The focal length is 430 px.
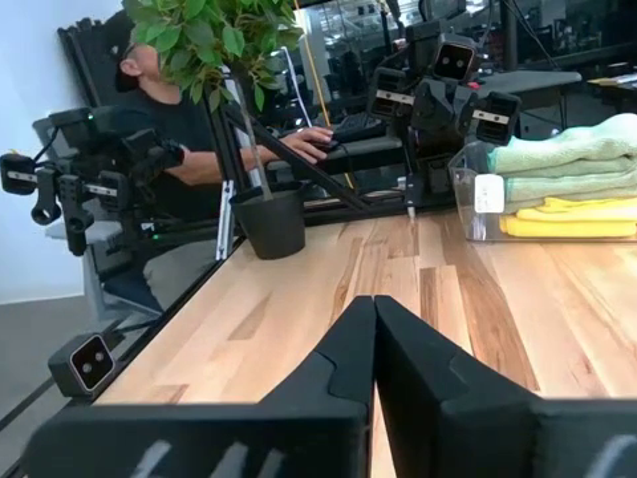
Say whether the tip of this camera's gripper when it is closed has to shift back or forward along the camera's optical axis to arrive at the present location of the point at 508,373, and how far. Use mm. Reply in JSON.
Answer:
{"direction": "forward", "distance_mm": 237}

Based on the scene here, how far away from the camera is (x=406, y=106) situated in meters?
0.569

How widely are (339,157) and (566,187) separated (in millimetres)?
647

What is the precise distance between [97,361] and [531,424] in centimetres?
49.0

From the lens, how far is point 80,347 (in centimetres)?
43.8

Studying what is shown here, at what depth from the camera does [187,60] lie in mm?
580

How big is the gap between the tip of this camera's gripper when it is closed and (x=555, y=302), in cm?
38.7

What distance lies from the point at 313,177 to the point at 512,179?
358 mm

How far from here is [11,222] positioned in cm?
258.4

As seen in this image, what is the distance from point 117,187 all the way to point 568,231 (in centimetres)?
71.4

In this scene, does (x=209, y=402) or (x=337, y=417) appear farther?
(x=209, y=402)

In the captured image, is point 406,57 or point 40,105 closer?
point 406,57

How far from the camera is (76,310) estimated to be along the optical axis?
2.492 m

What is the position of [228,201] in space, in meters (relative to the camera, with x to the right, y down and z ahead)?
(-0.154, -0.065, 0.757)

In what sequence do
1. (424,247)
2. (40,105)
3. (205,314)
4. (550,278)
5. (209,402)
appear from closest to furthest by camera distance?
(209,402)
(550,278)
(205,314)
(424,247)
(40,105)

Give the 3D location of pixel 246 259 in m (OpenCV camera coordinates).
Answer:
(-0.119, 0.034, 0.728)

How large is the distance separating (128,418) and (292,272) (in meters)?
0.602

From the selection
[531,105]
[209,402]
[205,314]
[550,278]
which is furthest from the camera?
[531,105]

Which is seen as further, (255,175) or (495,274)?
(255,175)

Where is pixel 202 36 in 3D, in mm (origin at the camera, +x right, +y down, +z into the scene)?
(-148, -260, 561)

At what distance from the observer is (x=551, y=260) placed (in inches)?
19.77

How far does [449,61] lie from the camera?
1.859 feet

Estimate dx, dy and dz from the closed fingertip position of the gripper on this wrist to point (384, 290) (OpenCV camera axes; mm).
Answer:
(65, 43, 414)

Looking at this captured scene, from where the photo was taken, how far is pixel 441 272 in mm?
533

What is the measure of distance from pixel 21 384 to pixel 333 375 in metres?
2.247

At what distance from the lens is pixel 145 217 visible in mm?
910

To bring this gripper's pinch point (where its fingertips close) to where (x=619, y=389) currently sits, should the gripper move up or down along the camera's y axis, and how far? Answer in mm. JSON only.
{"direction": "down", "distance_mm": 91}
